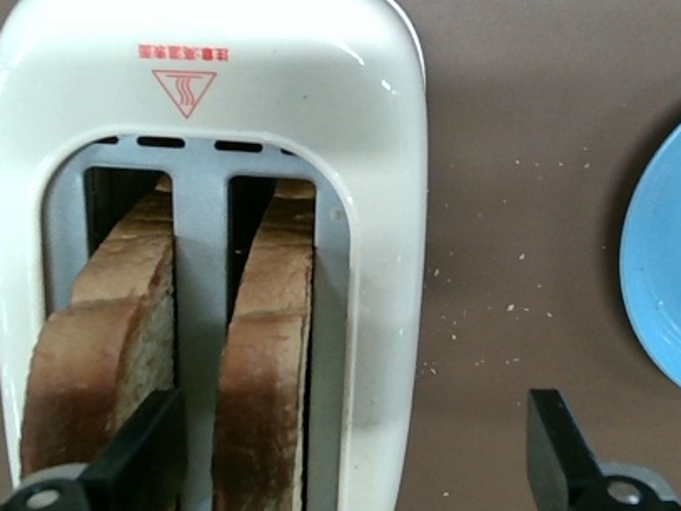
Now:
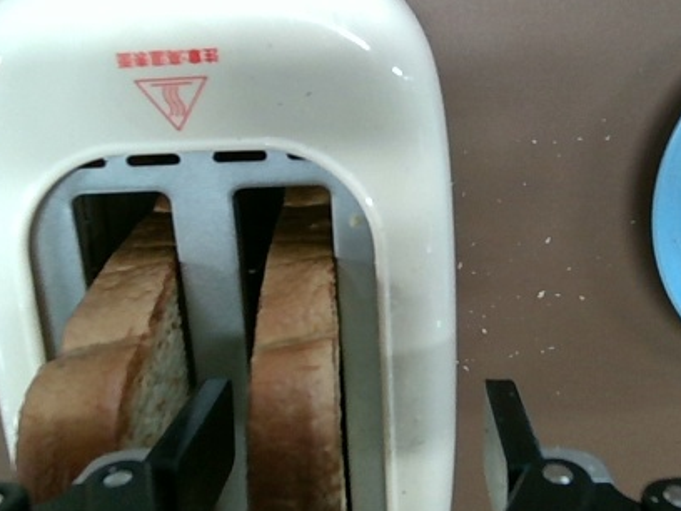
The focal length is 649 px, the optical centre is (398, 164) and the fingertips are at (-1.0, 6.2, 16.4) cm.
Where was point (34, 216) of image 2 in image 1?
[49, 182]
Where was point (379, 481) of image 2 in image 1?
[334, 455]
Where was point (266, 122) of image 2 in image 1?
[264, 119]
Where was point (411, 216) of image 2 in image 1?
[386, 215]
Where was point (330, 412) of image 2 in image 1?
[294, 377]
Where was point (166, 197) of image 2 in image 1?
[168, 177]
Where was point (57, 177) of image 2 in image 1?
[73, 149]
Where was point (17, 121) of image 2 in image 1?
[44, 95]
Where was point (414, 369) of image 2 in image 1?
[376, 355]
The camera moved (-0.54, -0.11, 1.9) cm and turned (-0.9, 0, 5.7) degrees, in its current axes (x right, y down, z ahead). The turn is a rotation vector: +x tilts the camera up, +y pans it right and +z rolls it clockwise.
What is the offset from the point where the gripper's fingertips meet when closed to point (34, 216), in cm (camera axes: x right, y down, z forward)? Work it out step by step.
Same point in image 1: (49, 182)
Lens distortion: small
With the camera's turn undone = (49, 182) rotated by (0.9, 0, -5.7) degrees = (52, 206)
Parallax in x = 52 - 34 = 18 px
Pixels from centre = 52 - 398 = -346 px
Depth = (focal length · move right - pixels from centre · move ahead) / parallax = (649 · (-0.54) - (-346) · 1.9) / 18 = (-350.46 - (-657.4)) / 18 = 306.94 / 18 = 17.1 cm
Right of the camera = (x - centre x) · depth / focal length = (34 - 398) · 17.1 / 649 = -9.6 cm
Down from the camera = (y - centre y) · depth / focal length = (216 - 164) · 17.1 / 649 = 1.4 cm
Offset = (right, down, depth) - fingertips = (-9.6, 1.4, 17.1) - (-1.0, 6.2, 16.4) = (-8.6, -4.8, 0.7) cm
Between the fingers? no
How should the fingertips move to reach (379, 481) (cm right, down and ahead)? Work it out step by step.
Same point in image 1: (334, 455)
Lens distortion: small
With the camera's turn undone = (334, 455) rotated by (0.9, 0, -5.7) degrees = (363, 448)
Parallax in y = 448 - 481 = -33 px
Pixels from centre = 448 - 164 = 284 px
Depth = (focal length · move down - pixels from centre · move ahead) / parallax = (649 · (-0.11) - 284 · 1.9) / (-33) = (-71.39 - 539.6) / (-33) = -610.99 / (-33) = 18.5 cm
Right of the camera = (x - centre x) · depth / focal length = (379 - 398) · 18.5 / 649 = -0.5 cm
Down from the camera = (y - centre y) · depth / focal length = (481 - 164) · 18.5 / 649 = 9.0 cm
Offset = (right, down, depth) - fingertips = (-0.5, 9.0, 18.5) - (-1.0, 6.2, 16.4) = (0.5, 2.8, 2.1) cm
Between the fingers? no
